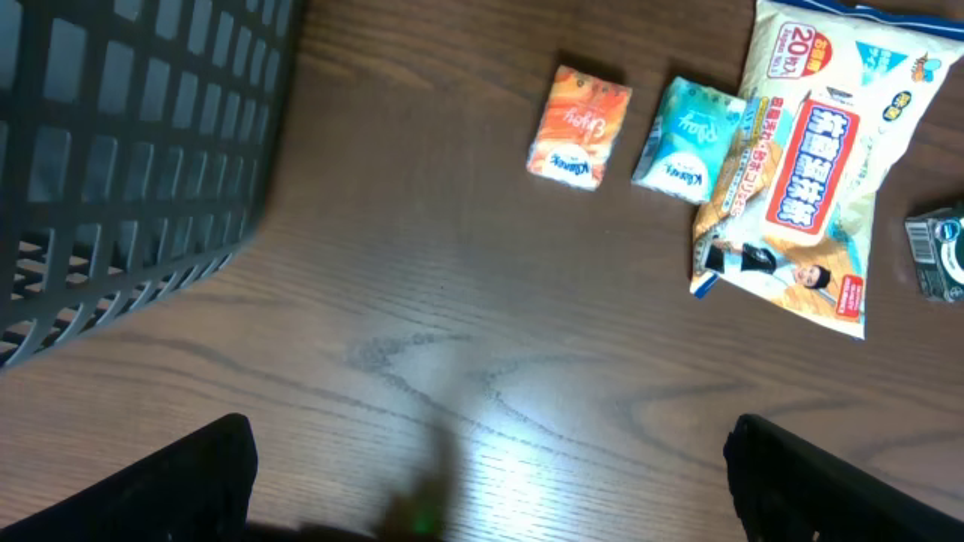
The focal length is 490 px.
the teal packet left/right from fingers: right 14.3 centimetres
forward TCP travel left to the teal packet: 26.9 centimetres
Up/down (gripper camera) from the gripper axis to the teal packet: up
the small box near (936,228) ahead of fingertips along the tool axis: 24.9 centimetres
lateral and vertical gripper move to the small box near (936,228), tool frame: right 31.6 centimetres, down 5.0 centimetres
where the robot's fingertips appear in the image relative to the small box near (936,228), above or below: below
